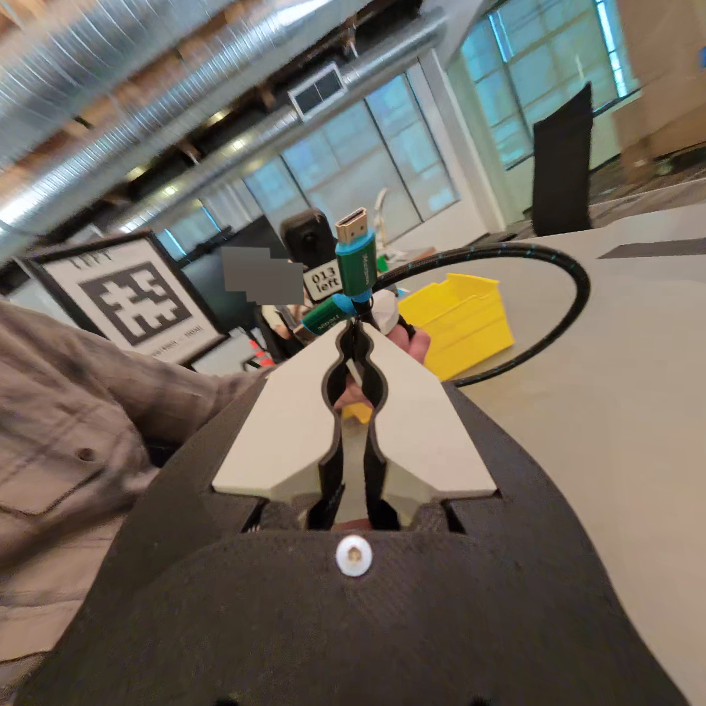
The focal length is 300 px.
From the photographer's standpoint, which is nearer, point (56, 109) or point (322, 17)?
point (56, 109)

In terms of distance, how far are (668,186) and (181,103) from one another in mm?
4323

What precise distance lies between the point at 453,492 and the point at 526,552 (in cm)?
1.5

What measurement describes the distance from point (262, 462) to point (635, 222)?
85.1 cm

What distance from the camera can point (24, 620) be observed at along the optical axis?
180 millimetres

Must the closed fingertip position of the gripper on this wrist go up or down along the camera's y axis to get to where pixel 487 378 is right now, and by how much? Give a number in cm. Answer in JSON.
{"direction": "down", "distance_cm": 3.6}

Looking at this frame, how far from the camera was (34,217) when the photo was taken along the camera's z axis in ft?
9.168

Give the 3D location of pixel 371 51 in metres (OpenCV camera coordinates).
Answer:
(0.236, -3.759, 3.690)

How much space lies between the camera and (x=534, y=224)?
1.306 m

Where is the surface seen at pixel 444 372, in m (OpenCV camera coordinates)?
(0.140, 0.030, 0.453)

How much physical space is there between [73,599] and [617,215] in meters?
3.835

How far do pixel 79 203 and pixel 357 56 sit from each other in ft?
12.345

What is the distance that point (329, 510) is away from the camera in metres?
0.355

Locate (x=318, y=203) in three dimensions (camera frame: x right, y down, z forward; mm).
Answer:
(-566, -2435, 4826)

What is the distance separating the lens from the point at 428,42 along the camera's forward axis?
3.826 m

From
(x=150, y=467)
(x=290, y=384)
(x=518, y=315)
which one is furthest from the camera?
(x=518, y=315)

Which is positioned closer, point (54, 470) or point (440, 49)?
point (54, 470)

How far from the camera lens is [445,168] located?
4.835 metres

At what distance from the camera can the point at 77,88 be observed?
2.031 meters

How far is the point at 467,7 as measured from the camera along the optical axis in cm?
332.3

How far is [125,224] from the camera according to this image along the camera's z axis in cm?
397.0

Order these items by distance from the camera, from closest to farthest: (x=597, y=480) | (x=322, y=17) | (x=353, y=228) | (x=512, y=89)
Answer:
(x=353, y=228)
(x=597, y=480)
(x=322, y=17)
(x=512, y=89)

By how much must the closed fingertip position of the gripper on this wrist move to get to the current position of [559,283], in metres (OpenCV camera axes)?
(0.381, -0.115, 0.395)

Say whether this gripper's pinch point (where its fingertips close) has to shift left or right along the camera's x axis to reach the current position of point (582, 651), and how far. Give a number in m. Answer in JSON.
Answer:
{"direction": "right", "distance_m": 0.031}

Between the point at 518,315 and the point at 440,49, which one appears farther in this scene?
the point at 440,49

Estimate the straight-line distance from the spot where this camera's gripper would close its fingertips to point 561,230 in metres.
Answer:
1.294

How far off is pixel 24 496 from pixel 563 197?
145.2 centimetres
